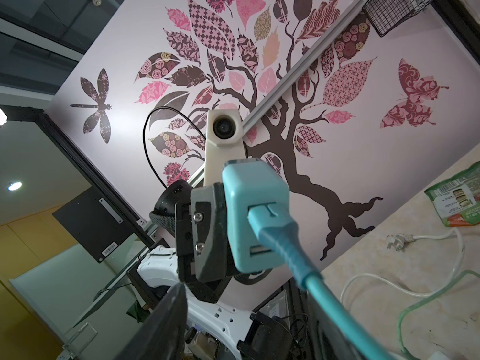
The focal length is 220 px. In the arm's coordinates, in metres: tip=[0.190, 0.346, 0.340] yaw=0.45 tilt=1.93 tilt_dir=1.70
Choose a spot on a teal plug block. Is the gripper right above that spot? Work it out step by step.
Teal plug block: pixel (254, 186)
Going straight down, the gripper lands at: (244, 292)
Gap right in the image ≈ 0.031 m
Gap up in the image ≈ -0.007 m (measured parallel to the ground, though from here the point appears above the landing spot)
Image right, in the arm's axes = (cos(yaw), sin(yaw)) = (cos(0.45), sin(0.45)) = (0.900, 0.435)
Image up, in the arm's axes = (-sin(yaw), cos(yaw)) = (-0.435, 0.900)
Move = gap right · image right + gap up · image up = 0.031 · (0.900, 0.435) + (-0.007) · (-0.435, 0.900) = (0.031, 0.007) m
New position = tip + move = (0.190, 0.346) + (0.031, 0.007) = (0.221, 0.353) m
Distance to move = √(0.031² + 0.007²) = 0.032 m
Lined up (within 0.02 m)? 0.032 ≥ 0.02, so no
